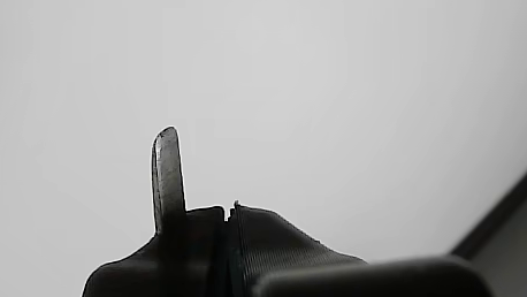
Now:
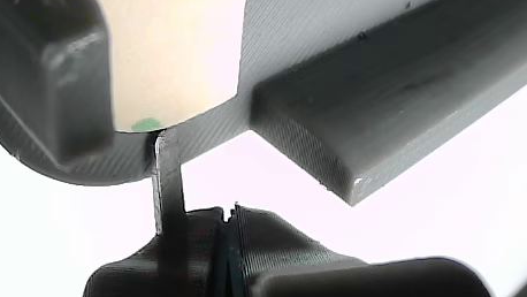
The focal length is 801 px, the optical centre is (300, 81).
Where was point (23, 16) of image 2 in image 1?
out of view
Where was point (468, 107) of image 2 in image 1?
out of view
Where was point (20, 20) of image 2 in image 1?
out of view
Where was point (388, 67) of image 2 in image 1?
out of view
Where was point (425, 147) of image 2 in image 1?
out of view
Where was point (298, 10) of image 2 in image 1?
out of view
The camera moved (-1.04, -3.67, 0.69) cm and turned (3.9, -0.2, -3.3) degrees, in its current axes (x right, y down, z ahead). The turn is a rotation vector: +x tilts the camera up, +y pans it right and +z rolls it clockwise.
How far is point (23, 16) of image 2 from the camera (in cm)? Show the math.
In image 1: out of view, so can't triangulate
Estimated depth ~ 6.1 cm
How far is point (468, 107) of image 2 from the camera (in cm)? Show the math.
In image 1: out of view, so can't triangulate
Estimated depth ~ 12.7 cm
